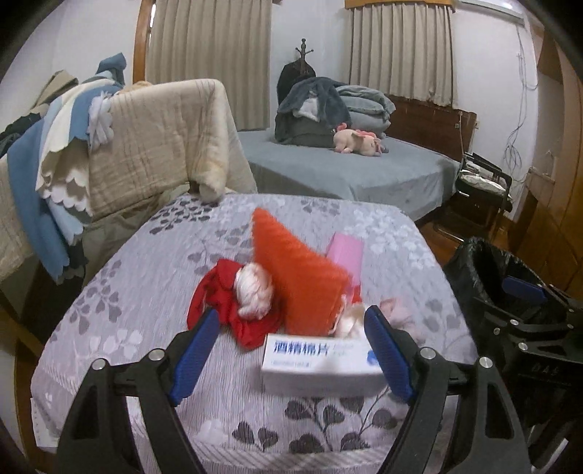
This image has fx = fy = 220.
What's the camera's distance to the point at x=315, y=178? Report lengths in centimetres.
79.7 centimetres

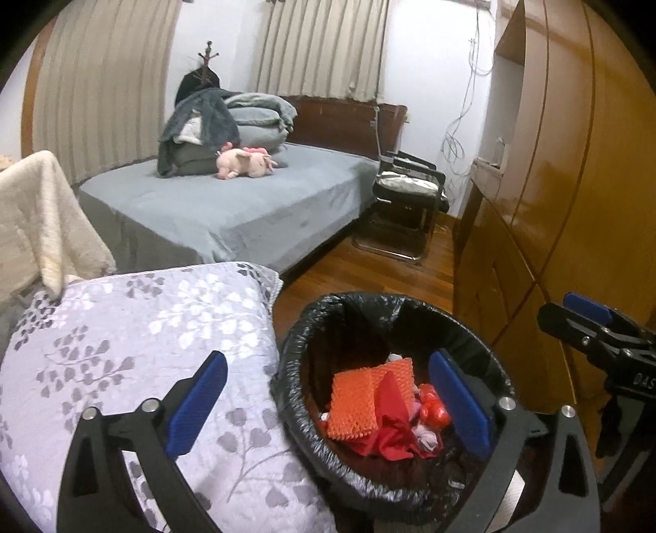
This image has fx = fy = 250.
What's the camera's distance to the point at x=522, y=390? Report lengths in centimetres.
36.1 centimetres

